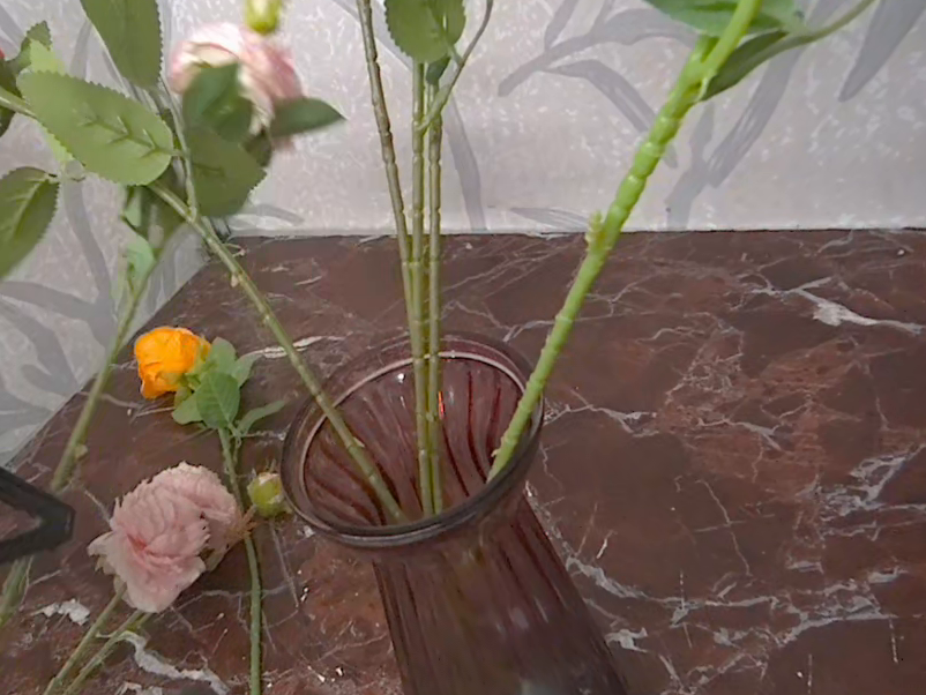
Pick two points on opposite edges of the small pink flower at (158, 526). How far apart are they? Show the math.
True size: about 6.9 cm
Opposite edges: (126, 495), (203, 569)
Apparent size = sqrt((203 - 126)^2 + (569 - 495)^2) = 107 px
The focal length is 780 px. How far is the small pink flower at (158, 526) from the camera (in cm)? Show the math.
Depth = focal length * true size / apparent size = 780 * 6.9 / 107 = 50.3 cm
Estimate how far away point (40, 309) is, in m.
0.887
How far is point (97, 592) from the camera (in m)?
0.581
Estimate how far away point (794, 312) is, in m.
0.560
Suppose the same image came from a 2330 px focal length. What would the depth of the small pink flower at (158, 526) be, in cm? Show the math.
Depth = focal length * true size / apparent size = 2330 * 6.9 / 107 = 150.3 cm
